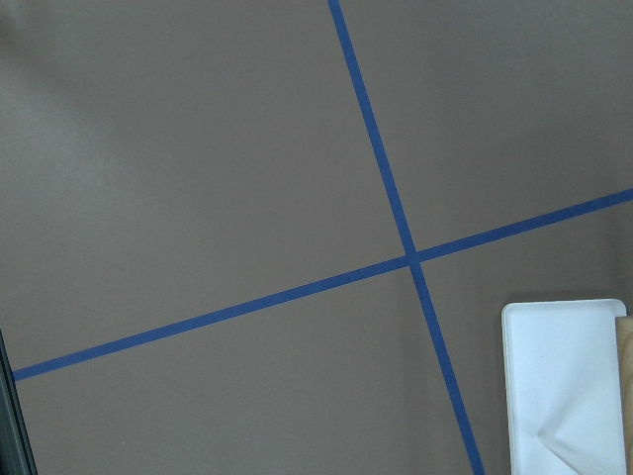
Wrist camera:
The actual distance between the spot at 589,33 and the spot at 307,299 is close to 0.362 m.
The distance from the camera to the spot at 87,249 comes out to 0.444 m.
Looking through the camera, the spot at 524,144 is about 0.424 m away.
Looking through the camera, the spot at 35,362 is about 0.440 m away.
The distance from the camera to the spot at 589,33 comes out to 0.426 m.
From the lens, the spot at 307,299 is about 0.428 m away.
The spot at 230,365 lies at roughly 0.429 m from the camera.
